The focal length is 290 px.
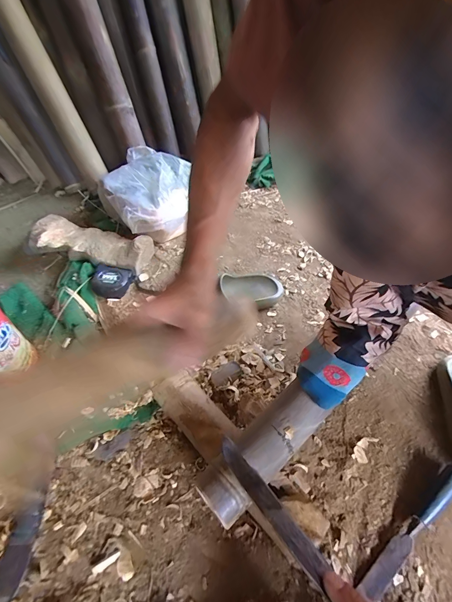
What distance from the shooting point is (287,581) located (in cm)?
38.0

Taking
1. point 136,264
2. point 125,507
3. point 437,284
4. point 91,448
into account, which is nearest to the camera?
point 437,284

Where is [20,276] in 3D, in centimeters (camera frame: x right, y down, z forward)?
(-51.6, -6.1, 72.6)

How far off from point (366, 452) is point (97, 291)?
631 millimetres

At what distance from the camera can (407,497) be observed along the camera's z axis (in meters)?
0.44

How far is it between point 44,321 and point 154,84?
0.85 meters

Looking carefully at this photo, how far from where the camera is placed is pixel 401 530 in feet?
1.36

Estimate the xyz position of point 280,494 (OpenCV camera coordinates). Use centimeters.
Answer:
(8.0, 28.4, 42.4)

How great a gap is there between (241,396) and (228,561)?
0.732ft

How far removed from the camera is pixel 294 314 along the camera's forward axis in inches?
26.07

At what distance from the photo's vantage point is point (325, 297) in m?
0.69

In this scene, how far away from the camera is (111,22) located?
0.91 metres

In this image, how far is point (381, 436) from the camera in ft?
1.61

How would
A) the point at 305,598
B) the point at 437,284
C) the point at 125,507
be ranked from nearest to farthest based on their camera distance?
the point at 437,284
the point at 305,598
the point at 125,507

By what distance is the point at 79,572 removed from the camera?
381 mm

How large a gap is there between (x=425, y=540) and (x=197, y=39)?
4.379 ft

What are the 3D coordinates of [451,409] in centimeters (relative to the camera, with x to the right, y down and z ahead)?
(39.8, 19.2, 51.1)

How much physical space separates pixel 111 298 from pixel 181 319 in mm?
453

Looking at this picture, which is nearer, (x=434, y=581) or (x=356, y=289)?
(x=356, y=289)

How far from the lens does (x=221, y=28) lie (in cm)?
91.9

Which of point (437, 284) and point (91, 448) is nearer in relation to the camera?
point (437, 284)

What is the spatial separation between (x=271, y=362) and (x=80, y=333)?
1.312 ft

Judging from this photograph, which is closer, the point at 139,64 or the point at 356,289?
the point at 356,289
